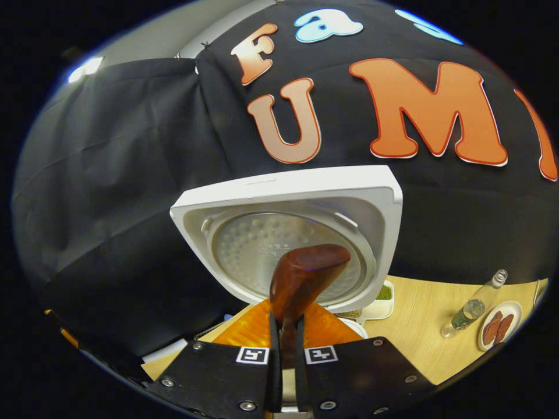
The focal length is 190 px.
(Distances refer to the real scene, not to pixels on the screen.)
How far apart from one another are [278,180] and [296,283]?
10.7 centimetres

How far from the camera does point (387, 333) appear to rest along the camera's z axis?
0.924ft

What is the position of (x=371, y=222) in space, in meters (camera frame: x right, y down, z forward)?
(0.074, 0.012, 0.137)

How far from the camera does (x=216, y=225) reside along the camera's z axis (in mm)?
191

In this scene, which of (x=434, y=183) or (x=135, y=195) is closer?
(x=434, y=183)

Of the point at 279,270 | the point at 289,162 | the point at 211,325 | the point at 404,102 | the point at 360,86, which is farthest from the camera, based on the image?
the point at 211,325

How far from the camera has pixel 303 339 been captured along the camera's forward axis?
7.4cm

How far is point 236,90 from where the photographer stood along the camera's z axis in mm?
624

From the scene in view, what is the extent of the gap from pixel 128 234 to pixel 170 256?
0.840ft

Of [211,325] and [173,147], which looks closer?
[173,147]

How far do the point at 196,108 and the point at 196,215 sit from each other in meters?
0.90

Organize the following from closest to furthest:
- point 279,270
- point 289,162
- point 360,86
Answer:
1. point 279,270
2. point 360,86
3. point 289,162

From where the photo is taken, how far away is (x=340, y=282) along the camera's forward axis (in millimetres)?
192

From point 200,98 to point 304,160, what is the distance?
2.358 feet

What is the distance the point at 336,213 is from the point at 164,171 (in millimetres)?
863

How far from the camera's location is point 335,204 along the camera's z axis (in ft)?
0.45

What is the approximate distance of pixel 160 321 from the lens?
0.63m

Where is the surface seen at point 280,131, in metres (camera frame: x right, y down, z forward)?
(0.004, -0.303, 0.588)

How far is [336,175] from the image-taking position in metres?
0.14

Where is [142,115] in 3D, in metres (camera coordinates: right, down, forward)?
(-0.676, -0.527, 0.612)

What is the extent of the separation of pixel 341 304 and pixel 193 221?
22.3 cm

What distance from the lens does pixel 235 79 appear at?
23.27 inches
